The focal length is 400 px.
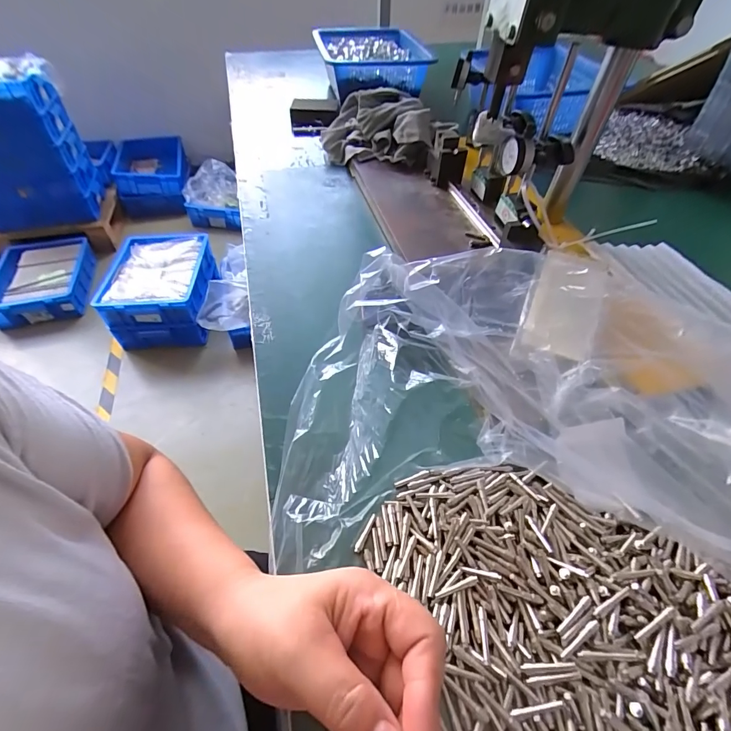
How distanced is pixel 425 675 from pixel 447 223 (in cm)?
50.8

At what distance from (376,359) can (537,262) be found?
0.454 feet

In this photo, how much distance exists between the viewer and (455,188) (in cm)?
57.8

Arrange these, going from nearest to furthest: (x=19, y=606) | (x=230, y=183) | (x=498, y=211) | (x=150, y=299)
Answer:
1. (x=19, y=606)
2. (x=498, y=211)
3. (x=150, y=299)
4. (x=230, y=183)

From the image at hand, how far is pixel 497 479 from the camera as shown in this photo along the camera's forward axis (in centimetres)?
31.1

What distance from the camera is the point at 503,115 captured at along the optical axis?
48.7cm

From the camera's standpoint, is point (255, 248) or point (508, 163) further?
point (255, 248)

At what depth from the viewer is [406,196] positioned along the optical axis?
0.586 meters

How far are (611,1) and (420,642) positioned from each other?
0.471m

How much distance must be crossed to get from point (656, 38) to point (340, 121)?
1.735 ft

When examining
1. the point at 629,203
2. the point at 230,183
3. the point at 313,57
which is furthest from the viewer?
the point at 230,183

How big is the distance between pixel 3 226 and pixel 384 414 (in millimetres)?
2287

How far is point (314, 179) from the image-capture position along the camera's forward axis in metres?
0.673

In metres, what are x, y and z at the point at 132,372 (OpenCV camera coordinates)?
(-0.843, 0.027, 1.435)

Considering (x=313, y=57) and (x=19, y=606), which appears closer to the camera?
(x=19, y=606)

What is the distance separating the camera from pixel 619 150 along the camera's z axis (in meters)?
0.695

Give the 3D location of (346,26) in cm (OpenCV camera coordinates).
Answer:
(-4.6, -82.5, 96.4)

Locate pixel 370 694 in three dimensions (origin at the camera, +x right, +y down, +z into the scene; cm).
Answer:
(0.2, 14.2, 17.1)

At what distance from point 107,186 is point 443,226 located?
2.284m

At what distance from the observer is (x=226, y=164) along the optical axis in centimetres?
214.6

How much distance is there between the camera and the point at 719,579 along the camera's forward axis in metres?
0.245

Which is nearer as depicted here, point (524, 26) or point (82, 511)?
point (82, 511)

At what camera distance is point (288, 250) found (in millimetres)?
531
